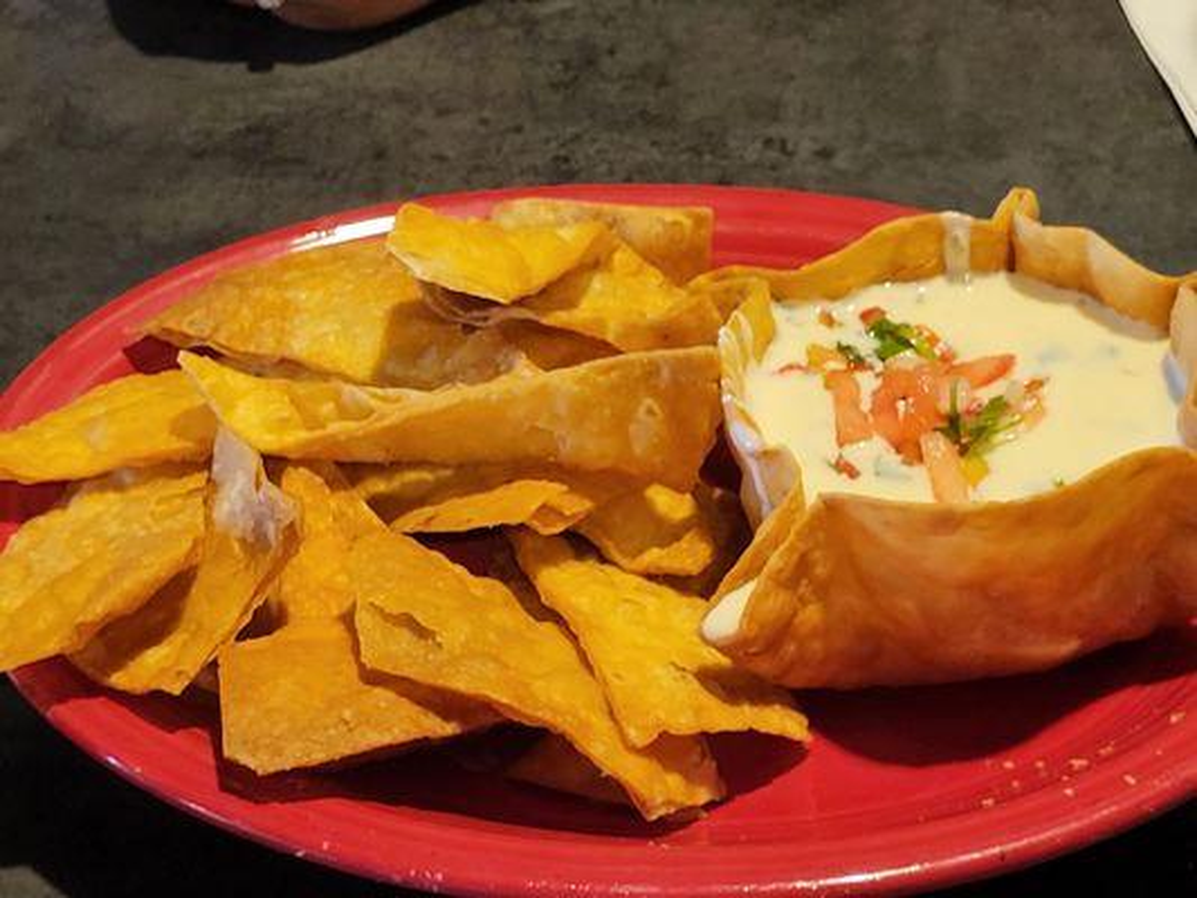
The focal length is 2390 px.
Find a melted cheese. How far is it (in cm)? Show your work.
Position in the image: (980, 322)
Edges: (746, 389), (1177, 380)
Apparent size = √((1177 - 746)² + (389 - 380)²) = 431 px
Real size ≈ 10.1 cm
Distance from the camera = focal length × real size / apparent size = 2390 × 10.1 / 431 = 56.0 cm
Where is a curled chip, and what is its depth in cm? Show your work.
Position in the image: (490, 418)
Edges: (212, 405), (715, 418)
Apparent size = √((715 - 212)² + (418 - 405)²) = 503 px
Real size ≈ 11.4 cm
Distance from the camera = focal length × real size / apparent size = 2390 × 11.4 / 503 = 54.2 cm
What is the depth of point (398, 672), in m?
0.498
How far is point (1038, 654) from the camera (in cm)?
51.3
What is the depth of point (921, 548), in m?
0.496
